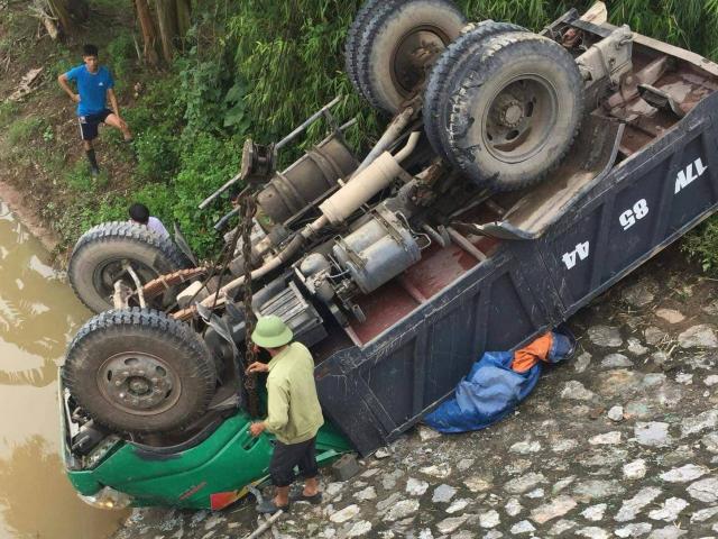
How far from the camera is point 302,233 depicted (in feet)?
17.1

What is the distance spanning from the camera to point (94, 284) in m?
5.88

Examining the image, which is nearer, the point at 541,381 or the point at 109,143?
the point at 541,381

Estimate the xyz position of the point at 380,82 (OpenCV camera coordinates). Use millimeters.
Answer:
(157, -1337, 5844)

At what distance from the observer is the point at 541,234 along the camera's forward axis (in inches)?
188

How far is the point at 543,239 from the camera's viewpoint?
194 inches

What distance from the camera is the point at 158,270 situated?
19.1 ft

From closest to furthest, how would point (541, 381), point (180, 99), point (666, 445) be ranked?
1. point (666, 445)
2. point (541, 381)
3. point (180, 99)

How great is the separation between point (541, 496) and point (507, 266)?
1333 mm

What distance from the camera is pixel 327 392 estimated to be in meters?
4.81

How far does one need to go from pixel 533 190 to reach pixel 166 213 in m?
4.29

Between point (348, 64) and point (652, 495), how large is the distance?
11.6 ft

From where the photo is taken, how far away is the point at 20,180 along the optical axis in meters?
9.70

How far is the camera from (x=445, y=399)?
524 centimetres

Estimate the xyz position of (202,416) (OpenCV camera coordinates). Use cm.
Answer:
(-95, 89, 495)

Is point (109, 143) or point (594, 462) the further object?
point (109, 143)

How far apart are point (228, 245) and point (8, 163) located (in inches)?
238

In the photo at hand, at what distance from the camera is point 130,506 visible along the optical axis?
5266mm

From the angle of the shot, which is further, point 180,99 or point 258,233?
point 180,99

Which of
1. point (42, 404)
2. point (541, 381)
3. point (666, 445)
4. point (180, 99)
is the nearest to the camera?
point (666, 445)

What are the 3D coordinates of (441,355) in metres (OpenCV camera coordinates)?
(0.51, 0.53, 5.05)

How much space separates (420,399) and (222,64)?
5069mm

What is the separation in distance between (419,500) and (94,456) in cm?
201
